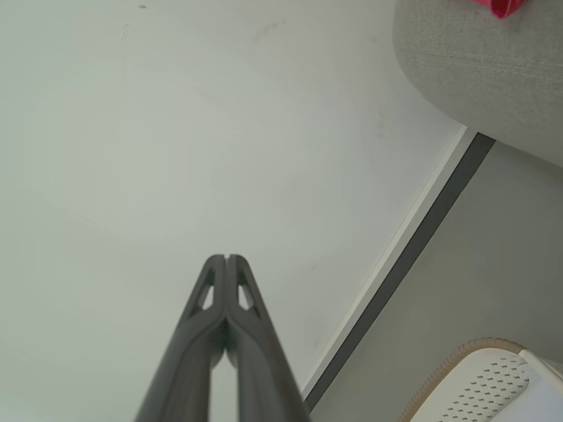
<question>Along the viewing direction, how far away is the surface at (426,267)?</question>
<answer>0.702 meters</answer>
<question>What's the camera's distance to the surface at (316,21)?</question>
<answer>0.499 meters</answer>
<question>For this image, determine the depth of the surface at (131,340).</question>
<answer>0.690 meters</answer>
